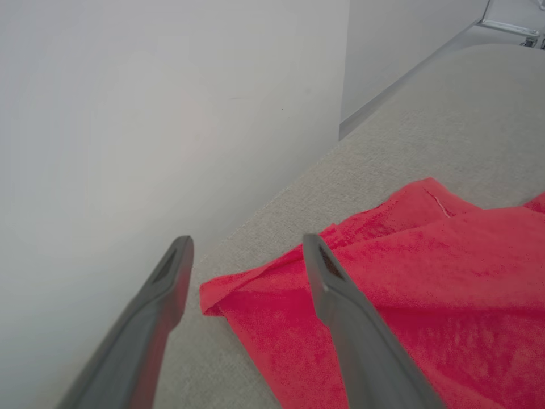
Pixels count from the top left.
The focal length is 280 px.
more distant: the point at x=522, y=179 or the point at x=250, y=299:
point at x=522, y=179
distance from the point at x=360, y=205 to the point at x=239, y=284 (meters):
0.135
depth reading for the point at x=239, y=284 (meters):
0.217
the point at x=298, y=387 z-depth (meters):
0.181
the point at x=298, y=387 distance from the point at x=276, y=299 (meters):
0.058
